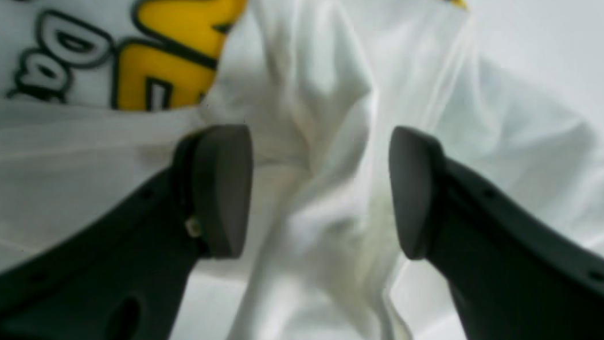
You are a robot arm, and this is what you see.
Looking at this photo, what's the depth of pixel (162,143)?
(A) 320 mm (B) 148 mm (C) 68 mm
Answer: B
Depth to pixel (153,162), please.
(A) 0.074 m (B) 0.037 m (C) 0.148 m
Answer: C
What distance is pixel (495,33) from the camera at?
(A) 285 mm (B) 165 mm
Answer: B
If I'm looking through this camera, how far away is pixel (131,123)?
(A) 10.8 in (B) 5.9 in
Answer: B
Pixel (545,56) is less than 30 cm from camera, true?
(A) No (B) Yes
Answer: B
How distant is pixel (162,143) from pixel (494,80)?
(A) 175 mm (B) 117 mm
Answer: A
